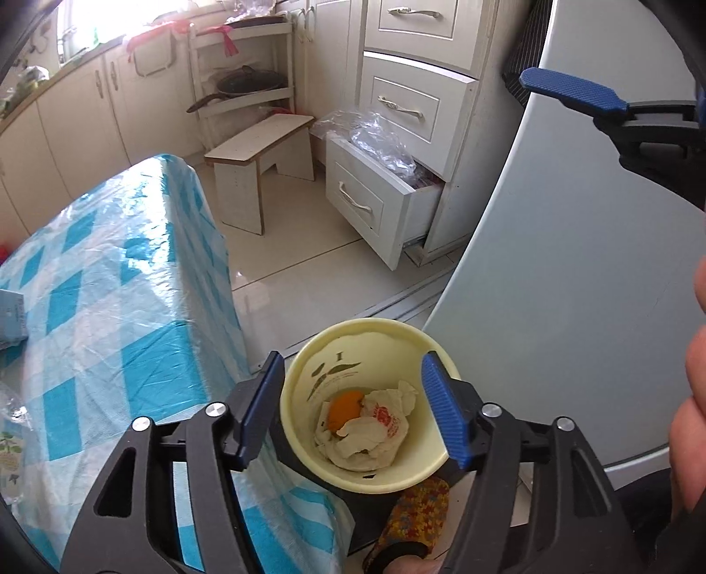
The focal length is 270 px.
Input: I'd like to know how much farther the spot at pixel <269, 266> is than the spot at pixel <171, 237> from where the camera is. Measure in metres.
Output: 0.538 m
Input: Quick one: depth of the spot at pixel <360, 397> in metres?
Output: 0.490 m
Input: the depth at the spot at pixel <408, 240> in metres?
Output: 0.616 m
Input: For this image, determine the depth of the spot at pixel <492, 367>. Measure in metres.
Output: 0.373 m
Input: Where along the depth axis is the spot at pixel <553, 443>, counting from the camera in metres?
Output: 0.053 m
Input: Checking: how far is the spot at pixel <254, 507> from my camera right now in metres?
Output: 0.086 m
Input: Kindly provide the distance between the spot at pixel <171, 237> and the spot at pixel <553, 443>. Measure in metres.
Output: 0.265 m
